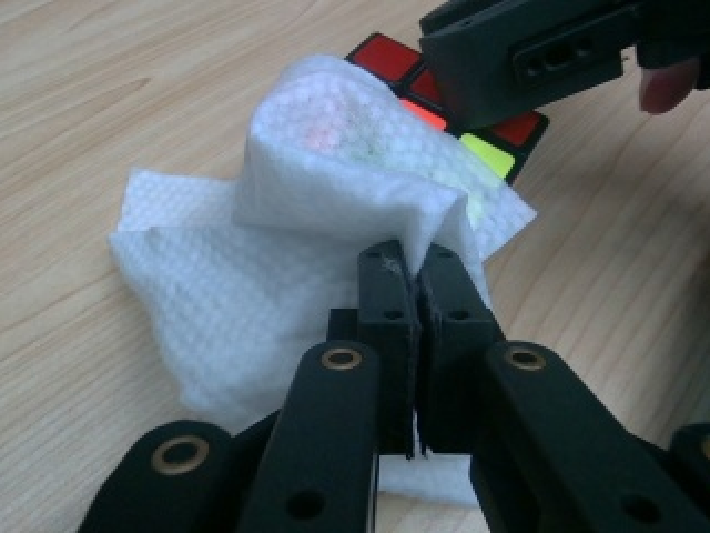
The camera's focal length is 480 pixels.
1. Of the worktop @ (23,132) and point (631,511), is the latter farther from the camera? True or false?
false
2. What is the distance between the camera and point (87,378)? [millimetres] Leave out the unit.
137
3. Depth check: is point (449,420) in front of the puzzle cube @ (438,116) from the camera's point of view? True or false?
true
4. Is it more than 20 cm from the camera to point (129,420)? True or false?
false
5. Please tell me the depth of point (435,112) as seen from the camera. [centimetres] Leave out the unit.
12.3
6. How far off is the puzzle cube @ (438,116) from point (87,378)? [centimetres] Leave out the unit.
12.0
